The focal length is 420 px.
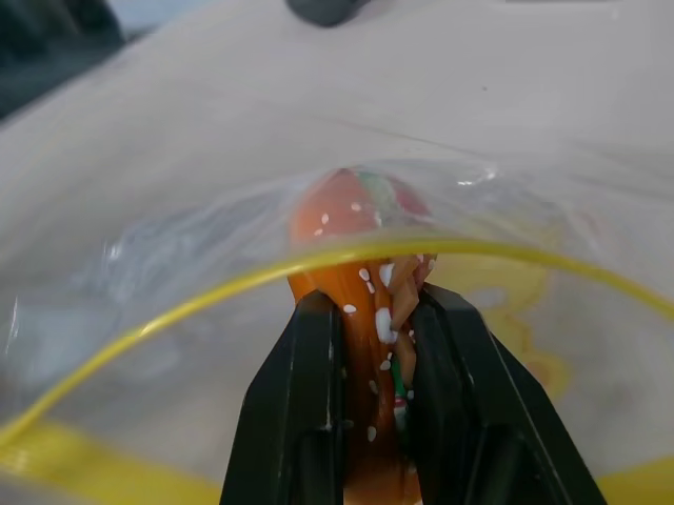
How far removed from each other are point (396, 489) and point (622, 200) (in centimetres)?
15.6

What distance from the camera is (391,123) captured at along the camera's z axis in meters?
0.251

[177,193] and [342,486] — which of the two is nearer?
[342,486]

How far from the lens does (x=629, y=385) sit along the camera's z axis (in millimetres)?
123

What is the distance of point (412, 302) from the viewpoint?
0.244 ft

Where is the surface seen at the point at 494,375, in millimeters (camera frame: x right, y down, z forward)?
(24, 18, 62)

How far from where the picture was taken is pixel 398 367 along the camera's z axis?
0.071 metres

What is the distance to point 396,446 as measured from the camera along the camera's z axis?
7.0 centimetres

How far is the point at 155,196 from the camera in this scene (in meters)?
0.276

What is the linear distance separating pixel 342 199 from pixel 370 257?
0.056 feet

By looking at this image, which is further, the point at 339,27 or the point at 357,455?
the point at 339,27

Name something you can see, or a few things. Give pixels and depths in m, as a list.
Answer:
- speckled orange snack [360,215]: 0.081 m

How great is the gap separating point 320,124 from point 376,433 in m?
0.236

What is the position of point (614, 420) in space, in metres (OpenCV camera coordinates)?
(0.082, 0.049, 0.119)

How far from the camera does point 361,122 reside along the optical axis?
262 mm

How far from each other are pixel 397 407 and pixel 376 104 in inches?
9.34

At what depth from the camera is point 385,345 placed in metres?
0.071

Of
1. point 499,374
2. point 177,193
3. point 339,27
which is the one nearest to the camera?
point 499,374
